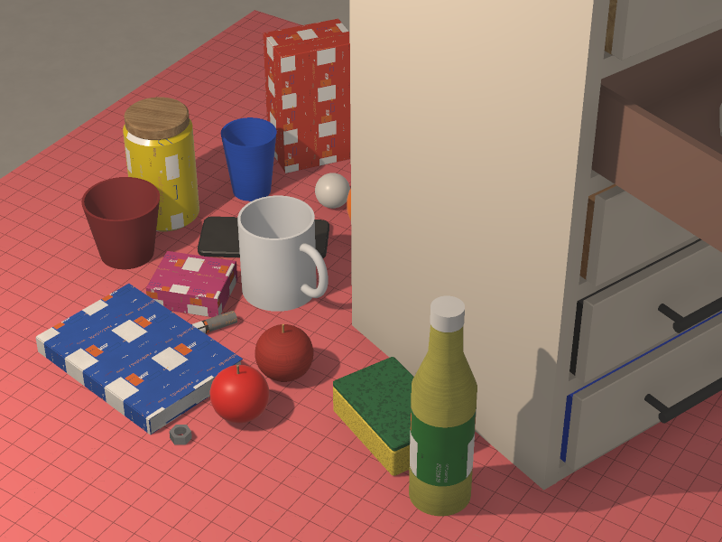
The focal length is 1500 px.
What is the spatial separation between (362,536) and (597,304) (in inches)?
12.26

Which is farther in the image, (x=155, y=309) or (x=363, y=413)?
(x=155, y=309)

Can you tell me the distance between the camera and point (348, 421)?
4.976 feet

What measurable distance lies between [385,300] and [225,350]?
0.18 m

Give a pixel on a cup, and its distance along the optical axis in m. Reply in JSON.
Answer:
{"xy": [249, 156], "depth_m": 1.795}

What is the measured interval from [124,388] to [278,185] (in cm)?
42.4

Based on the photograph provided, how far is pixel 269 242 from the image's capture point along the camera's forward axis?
63.64 inches

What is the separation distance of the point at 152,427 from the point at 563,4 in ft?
2.05

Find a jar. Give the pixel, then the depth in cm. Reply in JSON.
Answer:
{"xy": [163, 157], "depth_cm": 172.4}

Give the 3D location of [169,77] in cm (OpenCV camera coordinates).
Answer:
(-26.6, -26.8, 208.3)

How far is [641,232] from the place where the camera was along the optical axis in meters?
1.31

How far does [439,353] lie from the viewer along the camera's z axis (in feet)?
4.35

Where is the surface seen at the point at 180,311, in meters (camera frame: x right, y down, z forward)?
(-0.201, 0.045, 1.671)

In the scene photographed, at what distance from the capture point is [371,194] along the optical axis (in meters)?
1.51

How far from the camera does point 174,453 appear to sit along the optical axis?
149.6 centimetres

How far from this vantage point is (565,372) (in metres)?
1.37

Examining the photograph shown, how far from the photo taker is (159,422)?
1.52 metres

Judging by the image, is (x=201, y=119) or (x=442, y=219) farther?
(x=201, y=119)

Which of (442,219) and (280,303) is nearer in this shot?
(442,219)
